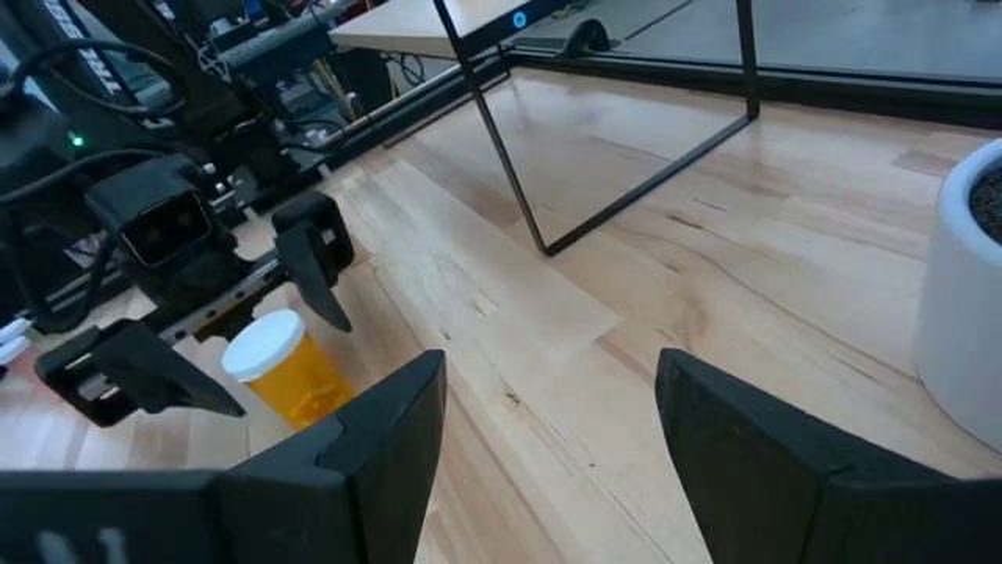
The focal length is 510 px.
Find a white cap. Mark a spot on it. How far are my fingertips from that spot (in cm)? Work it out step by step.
Where the fingertips would meet: at (556, 370), depth ≈ 10.9 cm
White cap: at (270, 337), depth ≈ 26.5 cm
Forward = object depth - fingertip depth = 26.5 - 10.9 = 15.6 cm
Right of the fingertips ≈ -13.4 cm
Down from the fingertips ≈ 1.0 cm
Straight-line distance = √(forward² + right² + down²) = √(15.6² + (-13.4)² + 1.0²) = 20.6 cm
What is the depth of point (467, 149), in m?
0.556
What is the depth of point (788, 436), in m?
0.067
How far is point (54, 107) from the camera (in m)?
0.337
